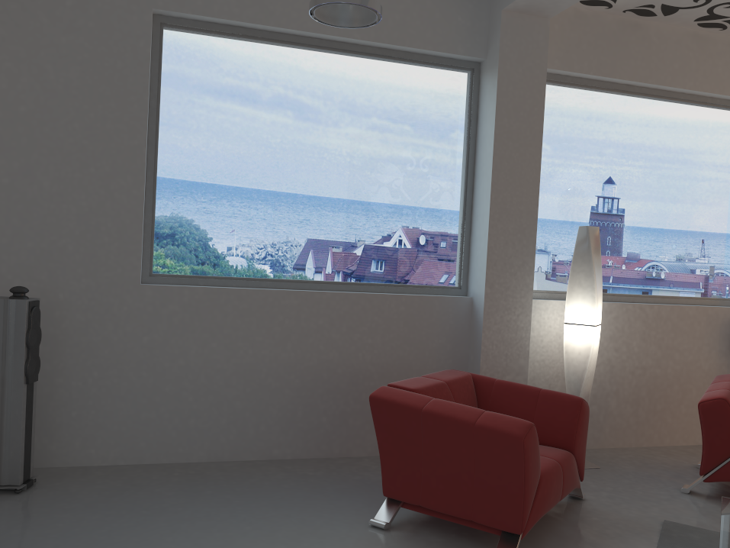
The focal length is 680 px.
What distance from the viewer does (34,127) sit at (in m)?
4.27

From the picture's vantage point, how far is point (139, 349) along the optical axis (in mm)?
4493

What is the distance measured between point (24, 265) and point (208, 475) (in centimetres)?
177

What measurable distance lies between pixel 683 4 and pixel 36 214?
4.86 metres

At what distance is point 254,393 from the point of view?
15.5 feet

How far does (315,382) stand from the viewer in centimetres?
484

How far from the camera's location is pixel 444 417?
3503 mm

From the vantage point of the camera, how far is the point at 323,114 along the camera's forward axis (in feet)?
16.1

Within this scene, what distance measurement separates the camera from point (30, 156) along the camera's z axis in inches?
168

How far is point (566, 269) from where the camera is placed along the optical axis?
18.1ft

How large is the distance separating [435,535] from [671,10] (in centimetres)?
431

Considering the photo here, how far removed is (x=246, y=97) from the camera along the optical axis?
15.6ft

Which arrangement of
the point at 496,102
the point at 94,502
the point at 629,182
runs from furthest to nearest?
the point at 629,182
the point at 496,102
the point at 94,502

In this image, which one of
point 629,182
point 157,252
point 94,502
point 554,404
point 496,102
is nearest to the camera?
point 94,502

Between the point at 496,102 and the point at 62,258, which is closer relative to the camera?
the point at 62,258

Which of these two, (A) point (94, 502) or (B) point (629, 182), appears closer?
(A) point (94, 502)

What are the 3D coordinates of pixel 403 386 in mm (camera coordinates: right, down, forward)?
(218, 644, 3863)

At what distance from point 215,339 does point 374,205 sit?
1504 mm

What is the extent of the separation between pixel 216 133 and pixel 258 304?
1213mm

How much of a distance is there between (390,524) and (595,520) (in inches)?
48.6

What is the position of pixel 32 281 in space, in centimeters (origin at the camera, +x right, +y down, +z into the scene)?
(-210, 5, 430)

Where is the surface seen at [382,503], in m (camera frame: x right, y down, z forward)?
(0.11, 1.37, 4.03)
